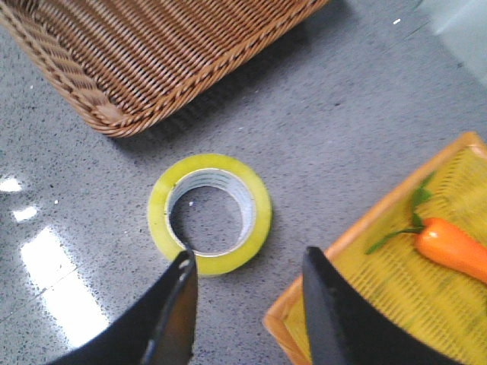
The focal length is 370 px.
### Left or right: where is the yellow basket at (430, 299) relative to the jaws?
right

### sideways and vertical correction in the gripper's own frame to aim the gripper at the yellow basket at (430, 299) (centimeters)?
right by 18.8 and down by 18.1

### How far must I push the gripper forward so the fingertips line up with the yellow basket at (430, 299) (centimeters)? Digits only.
21.0

